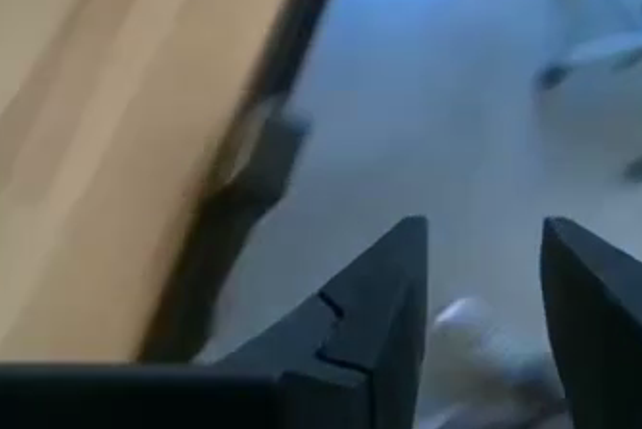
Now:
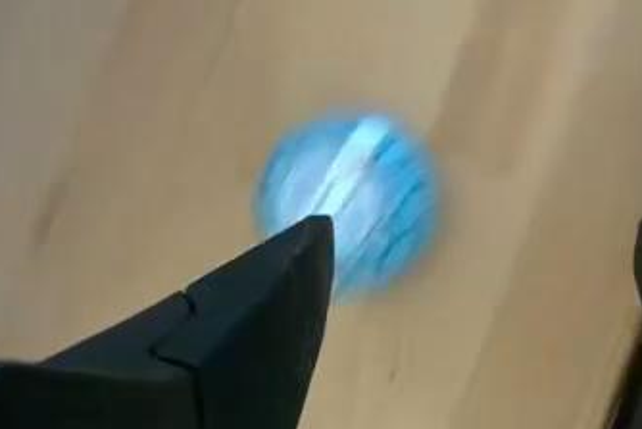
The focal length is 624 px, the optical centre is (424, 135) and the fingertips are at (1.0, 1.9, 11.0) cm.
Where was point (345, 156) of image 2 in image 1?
out of view
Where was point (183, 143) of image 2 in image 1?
out of view
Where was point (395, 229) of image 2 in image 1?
out of view
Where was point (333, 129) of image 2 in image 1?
out of view
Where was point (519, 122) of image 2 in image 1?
[53, 164]
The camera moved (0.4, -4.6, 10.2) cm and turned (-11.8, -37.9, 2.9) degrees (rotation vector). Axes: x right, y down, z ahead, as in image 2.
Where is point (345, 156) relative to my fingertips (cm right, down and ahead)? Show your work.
Match in image 1: out of view, so can't triangulate
Depth ≈ 20.2 cm
Right of the camera = (x − centre x) × depth / focal length = (345 − 424) × 20.2 / 624 = -2.6 cm
Down from the camera = (y − centre y) × depth / focal length = (156 − 135) × 20.2 / 624 = 0.7 cm
Offset = (right, down, depth) − fingertips = (-2.6, 0.7, 20.2) − (1.0, 1.9, 11.0) = (-3.6, -1.2, 9.2) cm
Is that point where the fingertips would close? no
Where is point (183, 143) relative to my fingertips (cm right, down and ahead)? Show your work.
Match in image 1: out of view, so can't triangulate
Depth ≈ 25.1 cm
Right of the camera = (x − centre x) × depth / focal length = (183 − 424) × 25.1 / 624 = -9.7 cm
Down from the camera = (y − centre y) × depth / focal length = (143 − 135) × 25.1 / 624 = 0.3 cm
Offset = (right, down, depth) − fingertips = (-9.7, 0.3, 25.1) − (1.0, 1.9, 11.0) = (-10.7, -1.6, 14.1) cm
Is that point where the fingertips would close? no
